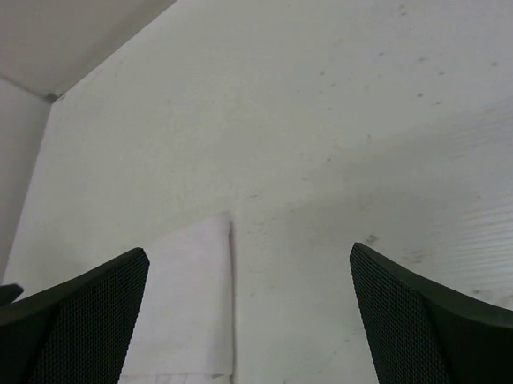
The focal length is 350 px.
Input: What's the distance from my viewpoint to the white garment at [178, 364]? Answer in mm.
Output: Approx. 308 millimeters
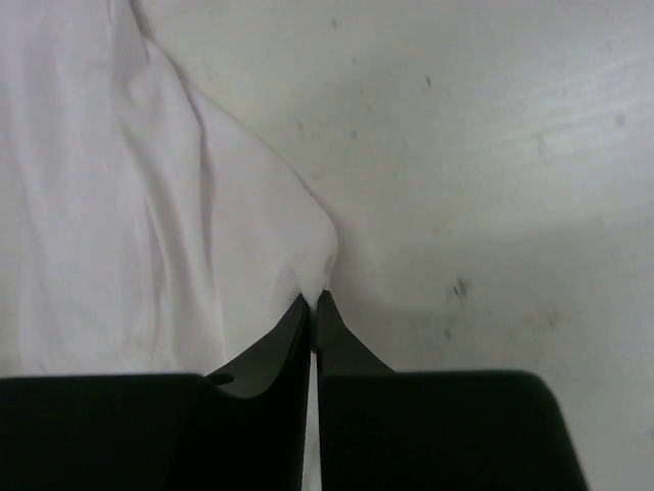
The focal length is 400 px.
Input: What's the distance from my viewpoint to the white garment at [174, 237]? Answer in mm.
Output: Approx. 217 millimeters
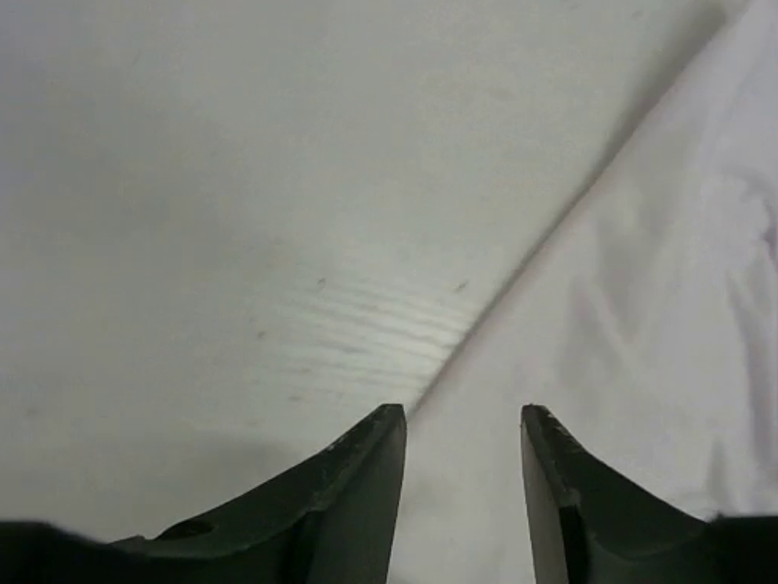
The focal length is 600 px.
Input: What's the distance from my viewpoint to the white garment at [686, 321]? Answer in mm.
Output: Approx. 295 millimeters
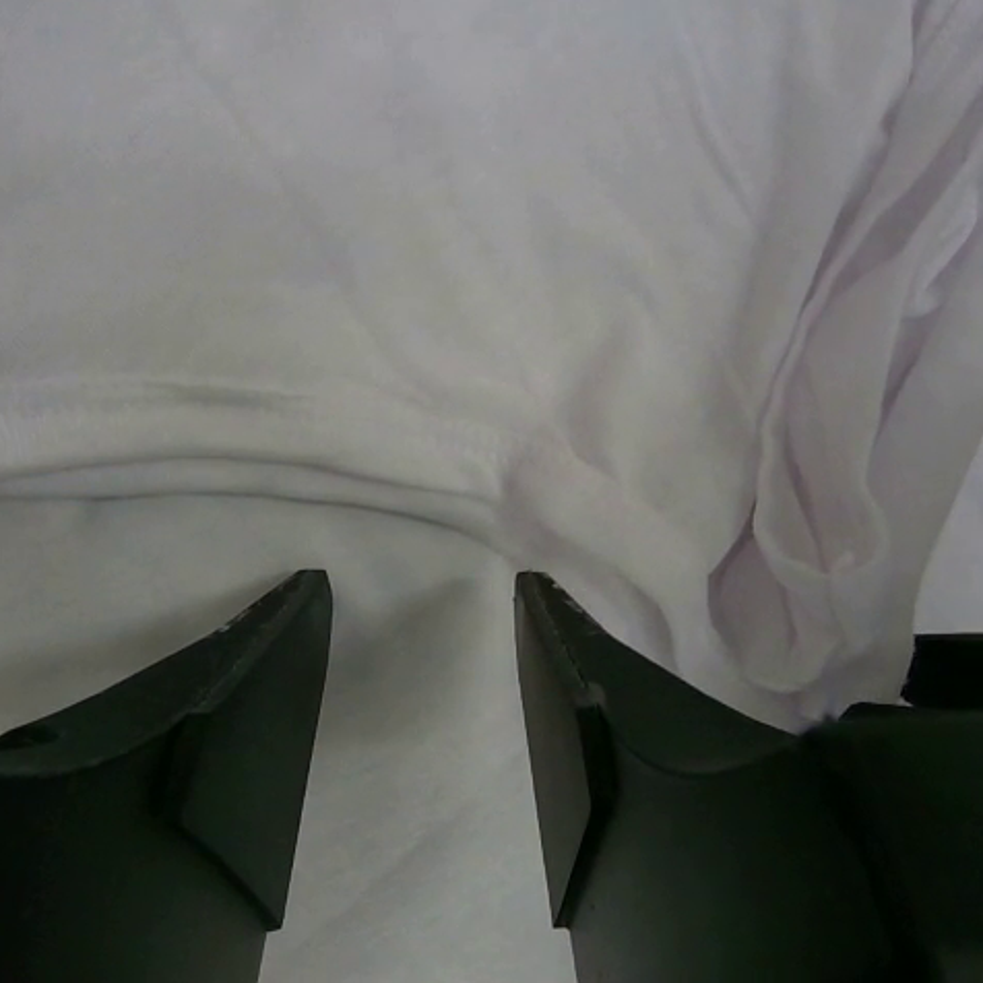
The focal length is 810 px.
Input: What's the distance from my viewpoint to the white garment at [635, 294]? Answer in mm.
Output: Approx. 174 millimeters
